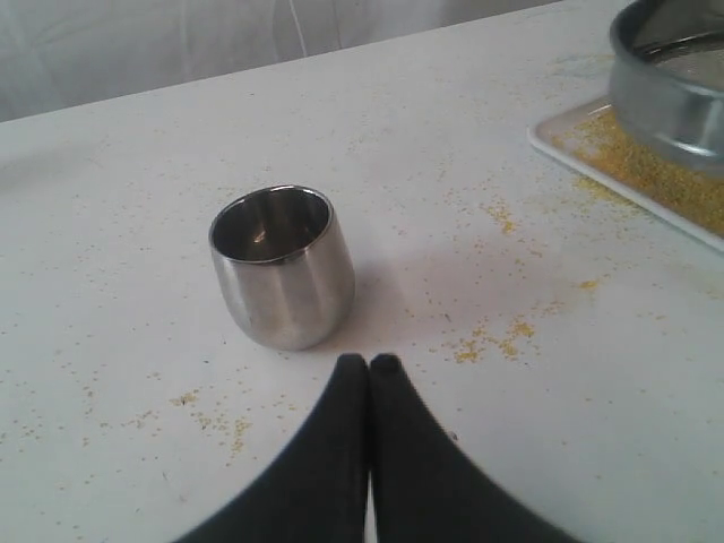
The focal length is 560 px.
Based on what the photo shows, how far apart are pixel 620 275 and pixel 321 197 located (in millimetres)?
183

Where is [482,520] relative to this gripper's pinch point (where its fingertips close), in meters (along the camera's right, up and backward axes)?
(0.012, 0.002, 0.057)

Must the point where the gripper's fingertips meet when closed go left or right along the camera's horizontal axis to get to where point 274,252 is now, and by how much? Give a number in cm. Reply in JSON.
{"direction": "left", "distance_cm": 5.2}

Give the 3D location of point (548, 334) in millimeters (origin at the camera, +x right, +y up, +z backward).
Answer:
(102, -48, -305)

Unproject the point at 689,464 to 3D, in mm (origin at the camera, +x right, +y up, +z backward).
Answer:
(142, -93, -242)

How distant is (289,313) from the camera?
0.286 meters

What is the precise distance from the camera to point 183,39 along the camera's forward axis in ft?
2.389

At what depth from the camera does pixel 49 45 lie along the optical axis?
0.706m

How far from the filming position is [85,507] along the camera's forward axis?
0.265m

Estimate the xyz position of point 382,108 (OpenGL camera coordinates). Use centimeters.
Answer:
(2.2, 13.7, -54.9)

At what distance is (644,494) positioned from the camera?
0.769 feet

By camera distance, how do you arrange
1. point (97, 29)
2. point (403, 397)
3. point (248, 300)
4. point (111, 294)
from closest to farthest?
point (403, 397)
point (248, 300)
point (111, 294)
point (97, 29)

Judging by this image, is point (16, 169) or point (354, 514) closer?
point (354, 514)

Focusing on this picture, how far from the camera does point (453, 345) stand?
0.307 metres

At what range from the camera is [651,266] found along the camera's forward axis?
334mm

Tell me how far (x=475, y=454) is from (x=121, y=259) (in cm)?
28.8

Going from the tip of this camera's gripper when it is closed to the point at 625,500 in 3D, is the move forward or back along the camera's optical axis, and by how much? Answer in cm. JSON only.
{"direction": "forward", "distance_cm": 11.4}

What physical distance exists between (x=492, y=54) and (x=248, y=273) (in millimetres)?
453

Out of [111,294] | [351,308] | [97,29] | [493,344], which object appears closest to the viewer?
[493,344]

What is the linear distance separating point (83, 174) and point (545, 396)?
0.450 meters

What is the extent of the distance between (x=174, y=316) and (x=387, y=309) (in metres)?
0.136

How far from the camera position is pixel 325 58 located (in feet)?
2.225

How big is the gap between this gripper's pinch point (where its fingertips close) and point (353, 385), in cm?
2.1

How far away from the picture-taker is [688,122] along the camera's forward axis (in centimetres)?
31.5

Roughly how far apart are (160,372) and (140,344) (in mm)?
30

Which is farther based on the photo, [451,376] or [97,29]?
[97,29]

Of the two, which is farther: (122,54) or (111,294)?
(122,54)
